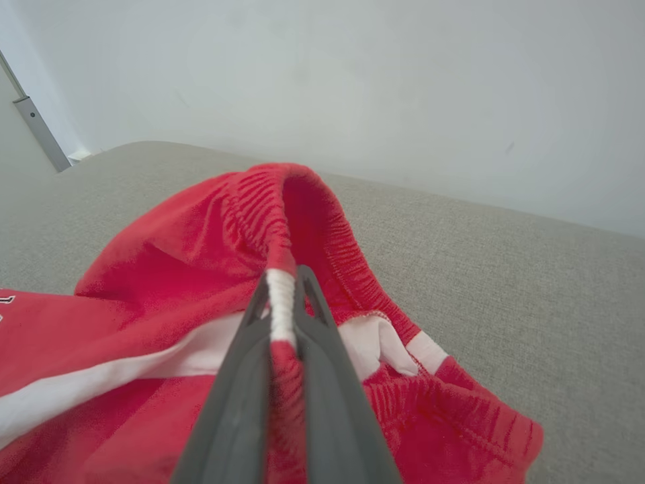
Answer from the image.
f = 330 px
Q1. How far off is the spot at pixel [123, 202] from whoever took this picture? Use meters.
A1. 0.398 meters.

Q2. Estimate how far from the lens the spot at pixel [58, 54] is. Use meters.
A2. It's 0.763 meters away.

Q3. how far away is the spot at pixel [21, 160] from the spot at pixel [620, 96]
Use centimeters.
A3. The distance is about 125.5 centimeters.

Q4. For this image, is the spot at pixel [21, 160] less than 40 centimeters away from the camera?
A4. No

